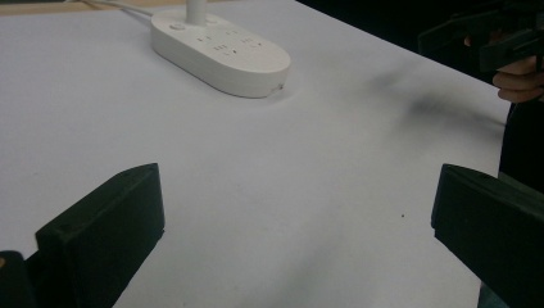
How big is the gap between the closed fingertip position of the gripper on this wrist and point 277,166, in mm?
115

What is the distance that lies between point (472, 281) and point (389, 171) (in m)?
0.10

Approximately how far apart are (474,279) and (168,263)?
7.91 inches

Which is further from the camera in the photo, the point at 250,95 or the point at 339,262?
the point at 250,95

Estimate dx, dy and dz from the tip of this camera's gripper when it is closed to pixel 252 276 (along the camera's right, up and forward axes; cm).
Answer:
(-2.1, -6.3, 4.6)

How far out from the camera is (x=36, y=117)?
21.1cm

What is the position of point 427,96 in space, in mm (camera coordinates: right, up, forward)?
(225, 83, 401)

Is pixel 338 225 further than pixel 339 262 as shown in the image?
Yes

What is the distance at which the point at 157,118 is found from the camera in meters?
0.24

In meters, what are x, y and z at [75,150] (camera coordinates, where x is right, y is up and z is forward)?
(-0.140, 0.002, 0.196)

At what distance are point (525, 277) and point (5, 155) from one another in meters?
0.26

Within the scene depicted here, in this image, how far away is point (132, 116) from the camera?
235 mm

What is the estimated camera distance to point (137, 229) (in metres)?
0.07

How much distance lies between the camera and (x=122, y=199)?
0.07 m

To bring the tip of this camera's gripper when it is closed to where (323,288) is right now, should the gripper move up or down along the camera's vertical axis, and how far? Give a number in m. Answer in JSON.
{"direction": "down", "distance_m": 0.071}

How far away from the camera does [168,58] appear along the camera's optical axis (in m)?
0.31

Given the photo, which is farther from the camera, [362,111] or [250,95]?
[362,111]

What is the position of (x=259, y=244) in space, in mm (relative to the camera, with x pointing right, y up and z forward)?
(-8, -57, 175)

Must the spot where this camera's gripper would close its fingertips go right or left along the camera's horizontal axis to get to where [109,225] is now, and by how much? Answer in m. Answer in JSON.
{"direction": "left", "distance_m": 0.046}

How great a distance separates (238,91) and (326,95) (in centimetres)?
11.4

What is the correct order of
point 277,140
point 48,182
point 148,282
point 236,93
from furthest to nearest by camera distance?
point 236,93 → point 277,140 → point 48,182 → point 148,282

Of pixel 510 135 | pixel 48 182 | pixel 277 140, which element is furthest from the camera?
pixel 510 135

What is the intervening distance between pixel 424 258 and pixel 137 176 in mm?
197

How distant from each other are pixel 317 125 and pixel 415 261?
14.9 cm

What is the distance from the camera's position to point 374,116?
0.33 meters

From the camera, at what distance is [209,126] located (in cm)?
24.7

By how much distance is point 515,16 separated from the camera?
28.5cm
